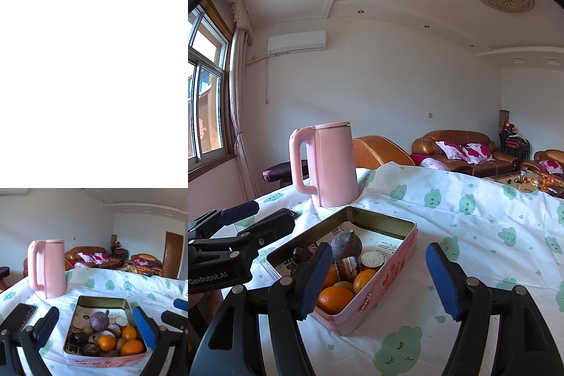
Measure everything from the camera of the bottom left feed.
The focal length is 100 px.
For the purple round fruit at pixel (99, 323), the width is 0.047 m.
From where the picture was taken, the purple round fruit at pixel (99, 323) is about 0.209 m away.
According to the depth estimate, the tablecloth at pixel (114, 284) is 0.492 m from the camera.
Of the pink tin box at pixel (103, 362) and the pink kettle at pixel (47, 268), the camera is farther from the pink kettle.
